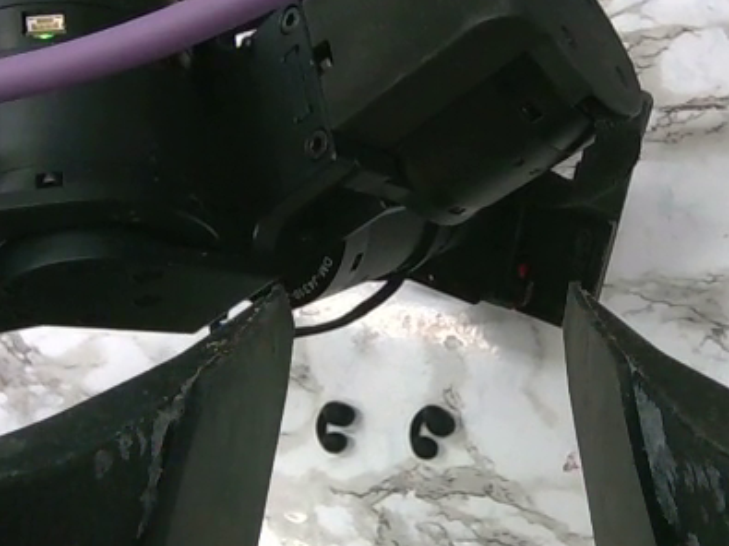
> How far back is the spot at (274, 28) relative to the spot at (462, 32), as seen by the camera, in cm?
The gap is 3.9 cm.
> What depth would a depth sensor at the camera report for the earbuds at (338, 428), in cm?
The camera is 40.4 cm from the earbuds at (338, 428).
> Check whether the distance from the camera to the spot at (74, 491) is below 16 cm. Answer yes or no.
yes
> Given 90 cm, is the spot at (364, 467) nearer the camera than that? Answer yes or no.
yes
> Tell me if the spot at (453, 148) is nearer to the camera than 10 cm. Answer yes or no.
no
